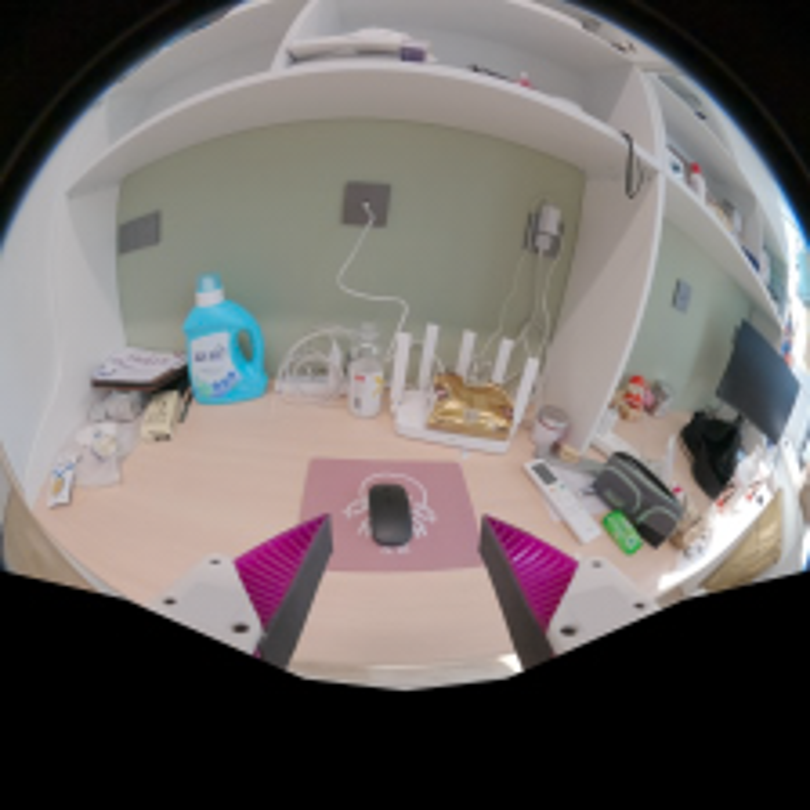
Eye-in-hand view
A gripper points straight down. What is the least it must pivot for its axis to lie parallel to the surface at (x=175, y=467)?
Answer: About 90 deg
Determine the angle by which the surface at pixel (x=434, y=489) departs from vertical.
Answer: About 89 deg
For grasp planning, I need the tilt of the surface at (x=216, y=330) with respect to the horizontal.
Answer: About 85 deg
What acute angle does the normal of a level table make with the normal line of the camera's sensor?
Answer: About 56 deg
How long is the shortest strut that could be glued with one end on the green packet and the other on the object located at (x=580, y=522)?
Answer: About 2.3 centimetres
